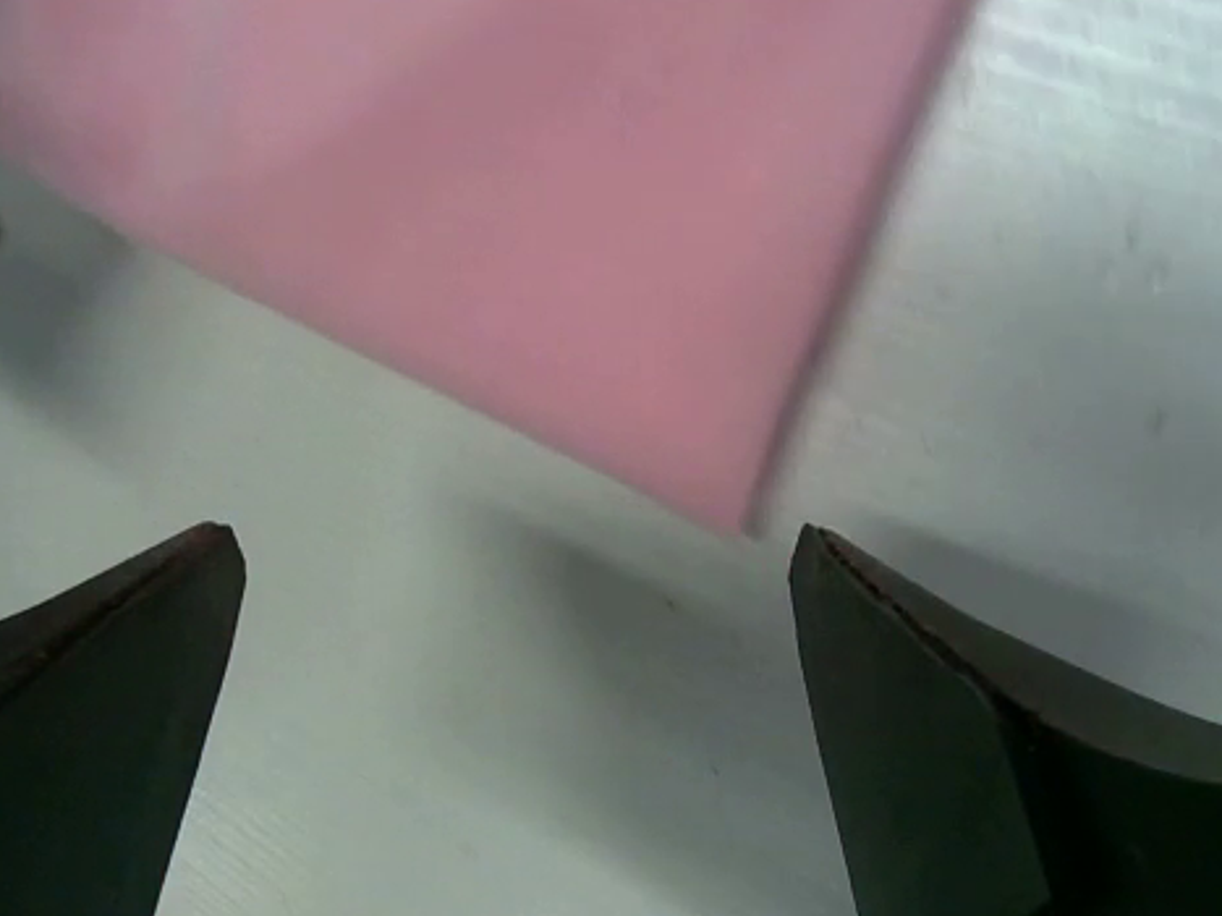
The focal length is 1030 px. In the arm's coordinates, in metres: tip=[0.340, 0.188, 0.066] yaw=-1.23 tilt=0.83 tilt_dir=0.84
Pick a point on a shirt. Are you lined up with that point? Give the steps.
Shirt: pixel (482, 85)
Spot straight below the gripper: (657, 480)
Offset right in the image ~ -0.036 m
Offset up in the image ~ 0.074 m
Image right, in the arm's axes = (cos(yaw), sin(yaw)) = (cos(-1.23), sin(-1.23)) = (0.334, -0.942)
Image up, in the arm's axes = (-sin(yaw), cos(yaw)) = (0.942, 0.334)
Move = offset right * image right + offset up * image up = -0.036 * (0.334, -0.942) + 0.074 * (0.942, 0.334) = (0.058, 0.059) m
Target = tip + move = (0.340, 0.188) + (0.058, 0.059) = (0.398, 0.247) m
Length of the move = sqrt(0.058**2 + 0.059**2) = 0.083 m
Lined up (within 0.02 m)? 0.083 >= 0.02, so no
